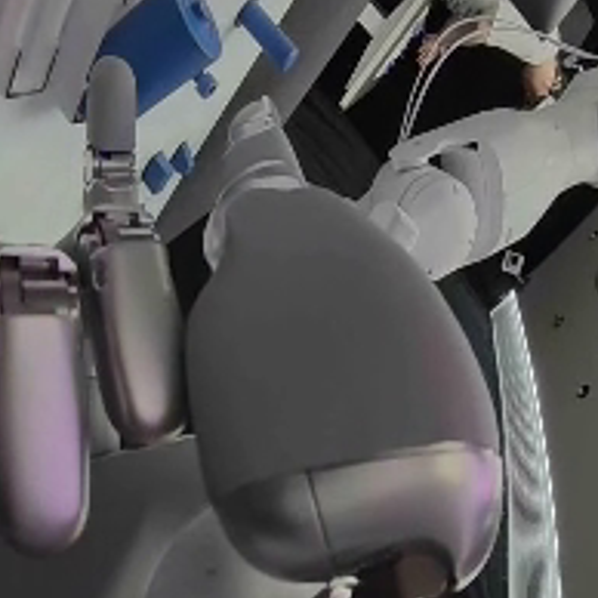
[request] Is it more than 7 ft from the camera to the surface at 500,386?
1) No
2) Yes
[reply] 2) Yes
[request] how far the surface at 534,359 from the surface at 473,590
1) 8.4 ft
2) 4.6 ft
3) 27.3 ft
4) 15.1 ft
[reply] 2) 4.6 ft
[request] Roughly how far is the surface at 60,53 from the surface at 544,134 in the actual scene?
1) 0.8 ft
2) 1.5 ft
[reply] 2) 1.5 ft
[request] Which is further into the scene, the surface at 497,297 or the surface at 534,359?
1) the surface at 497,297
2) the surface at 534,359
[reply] 1) the surface at 497,297
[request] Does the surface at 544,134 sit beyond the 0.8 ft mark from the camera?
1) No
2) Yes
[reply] 2) Yes
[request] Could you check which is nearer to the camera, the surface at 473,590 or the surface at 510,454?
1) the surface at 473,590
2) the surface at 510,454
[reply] 1) the surface at 473,590
